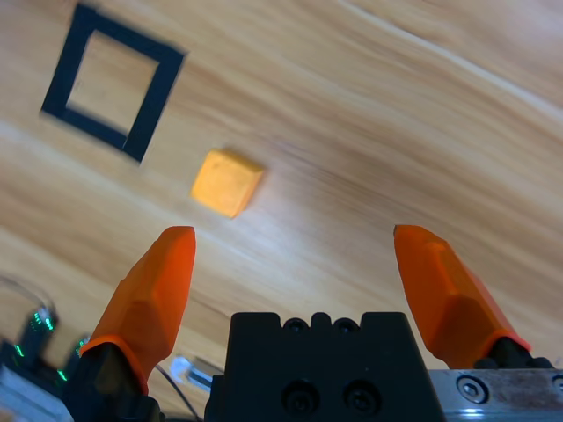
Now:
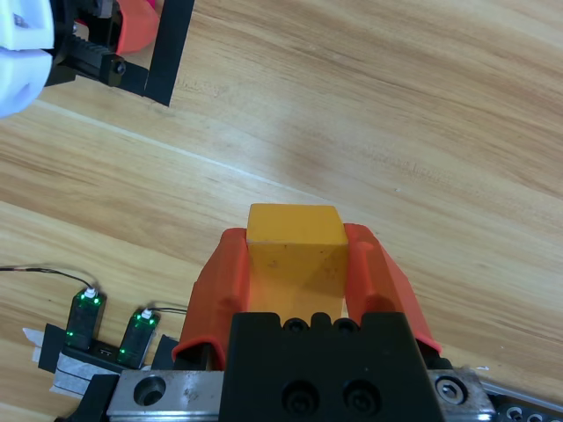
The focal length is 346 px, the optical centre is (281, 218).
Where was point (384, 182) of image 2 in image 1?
[320, 259]
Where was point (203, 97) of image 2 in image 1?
[172, 161]
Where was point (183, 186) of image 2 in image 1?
[143, 234]
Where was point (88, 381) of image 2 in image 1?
[23, 399]
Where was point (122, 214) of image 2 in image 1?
[87, 249]
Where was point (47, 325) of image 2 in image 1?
[1, 338]
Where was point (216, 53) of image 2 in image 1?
[188, 128]
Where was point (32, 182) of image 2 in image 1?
[17, 208]
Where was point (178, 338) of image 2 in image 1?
hidden
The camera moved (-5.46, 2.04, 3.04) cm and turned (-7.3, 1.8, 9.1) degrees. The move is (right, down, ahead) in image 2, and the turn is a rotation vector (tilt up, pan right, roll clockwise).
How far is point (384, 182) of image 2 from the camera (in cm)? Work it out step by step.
Match in image 1: (320, 259)
Lens distortion: small
Without the rotation = (320, 259) rotated by (7.3, -1.8, -9.1) degrees = (311, 209)
Shift in x = 311 - 384 = -73 px
Pixels from centre = 311 - 281 = 30 px
Depth = (focal length * move right - pixels from centre * move ahead) / shift = (346 * (-5.46) - 30 * 3.04) / (-73) = (-1889.16 - 91.2) / (-73) = -1980.36 / (-73) = 27.1 cm
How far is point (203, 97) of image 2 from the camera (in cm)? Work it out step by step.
Match in image 1: (172, 161)
Lens distortion: small
Without the rotation = (172, 161) rotated by (7.3, -1.8, -9.1) degrees = (145, 134)
Shift in x = 145 - 203 = -58 px
Pixels from centre = 145 - 281 = -136 px
Depth = (focal length * move right - pixels from centre * move ahead) / shift = (346 * (-5.46) - (-136) * 3.04) / (-58) = (-1889.16 - (-413.44)) / (-58) = -1475.72 / (-58) = 25.4 cm
